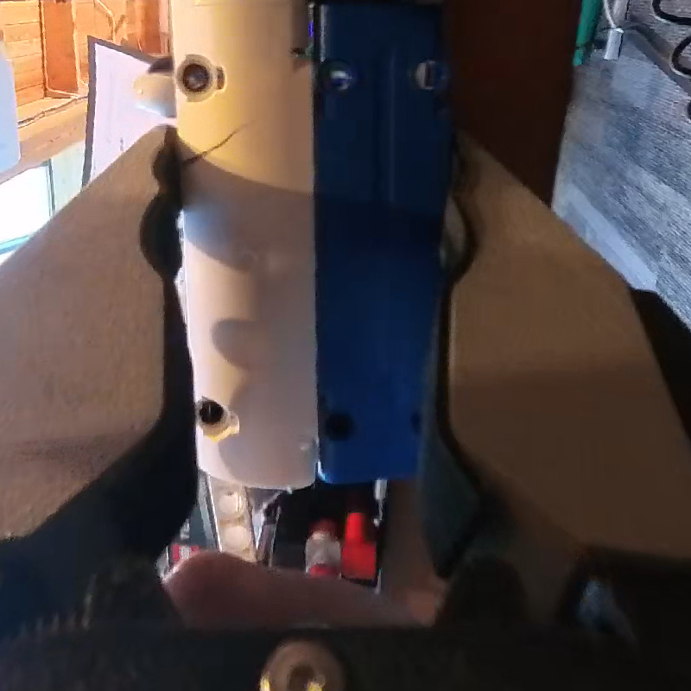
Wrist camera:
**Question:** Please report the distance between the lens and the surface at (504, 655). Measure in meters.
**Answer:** Looks like 0.058 m.

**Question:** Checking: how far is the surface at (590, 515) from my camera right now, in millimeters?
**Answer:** Around 71 mm.

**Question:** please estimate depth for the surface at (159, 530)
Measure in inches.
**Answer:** I'd say 3.2 in.

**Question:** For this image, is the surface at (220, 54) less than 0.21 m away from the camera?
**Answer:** yes

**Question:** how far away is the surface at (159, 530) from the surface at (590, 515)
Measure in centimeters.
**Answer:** Around 4.4 cm.

